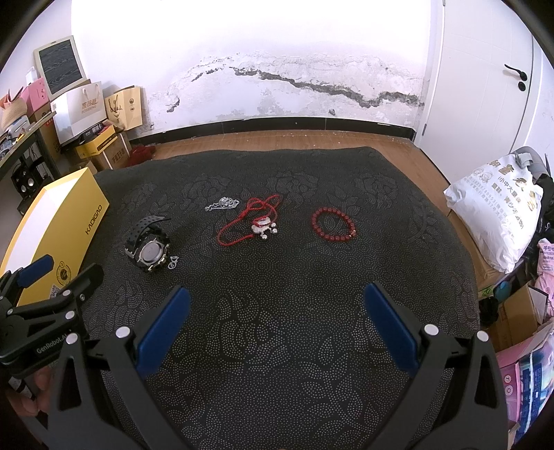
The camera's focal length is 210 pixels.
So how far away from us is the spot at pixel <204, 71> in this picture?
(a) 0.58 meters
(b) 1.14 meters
b
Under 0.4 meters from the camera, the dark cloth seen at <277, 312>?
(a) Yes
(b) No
a
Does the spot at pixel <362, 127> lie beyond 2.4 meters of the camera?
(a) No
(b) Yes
a
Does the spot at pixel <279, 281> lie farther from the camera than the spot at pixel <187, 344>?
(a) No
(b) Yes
b
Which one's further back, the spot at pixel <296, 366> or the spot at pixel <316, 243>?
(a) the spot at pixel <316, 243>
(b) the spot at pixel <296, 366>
a
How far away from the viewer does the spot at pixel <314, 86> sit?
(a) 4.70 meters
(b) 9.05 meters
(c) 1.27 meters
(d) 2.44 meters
c
